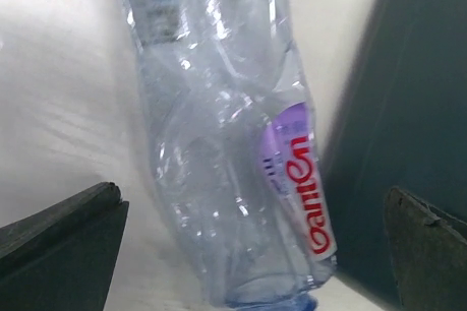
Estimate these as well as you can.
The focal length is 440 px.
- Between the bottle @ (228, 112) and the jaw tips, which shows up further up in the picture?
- the bottle @ (228, 112)
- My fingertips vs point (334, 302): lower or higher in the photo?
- higher
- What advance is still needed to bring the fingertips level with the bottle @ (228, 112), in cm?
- 3.2 cm
